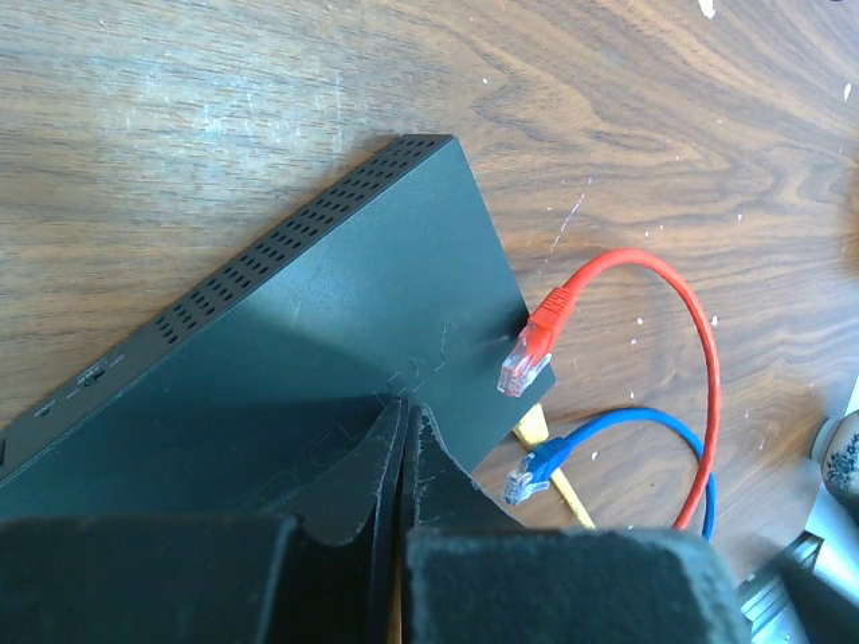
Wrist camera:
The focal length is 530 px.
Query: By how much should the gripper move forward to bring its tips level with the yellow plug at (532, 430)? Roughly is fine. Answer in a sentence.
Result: The remaining forward travel before the fingers are even with the yellow plug at (532, 430) is 0.03 meters.
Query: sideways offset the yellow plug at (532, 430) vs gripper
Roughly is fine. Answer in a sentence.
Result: Seen from the wrist camera, the yellow plug at (532, 430) is offset from the fingertips by 0.05 meters to the right.
